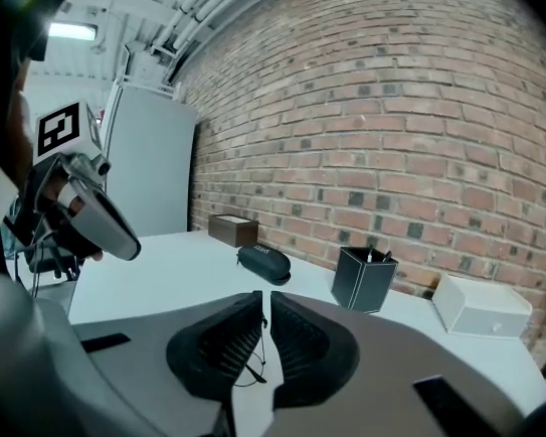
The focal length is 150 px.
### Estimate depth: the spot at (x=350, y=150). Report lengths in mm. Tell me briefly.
The spot at (x=350, y=150) sits 413 mm from the camera.

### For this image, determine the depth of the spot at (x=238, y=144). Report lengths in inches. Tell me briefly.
The spot at (x=238, y=144) appears at a camera distance of 27.4 in.

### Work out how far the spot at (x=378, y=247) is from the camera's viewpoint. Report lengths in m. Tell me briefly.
From where the picture was taken, the spot at (x=378, y=247) is about 0.386 m away.

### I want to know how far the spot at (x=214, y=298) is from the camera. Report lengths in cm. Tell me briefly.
The z-distance from the camera to the spot at (x=214, y=298) is 27.5 cm.

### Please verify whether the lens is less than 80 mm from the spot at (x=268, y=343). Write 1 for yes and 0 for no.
0

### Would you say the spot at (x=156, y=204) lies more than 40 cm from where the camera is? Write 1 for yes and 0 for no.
1

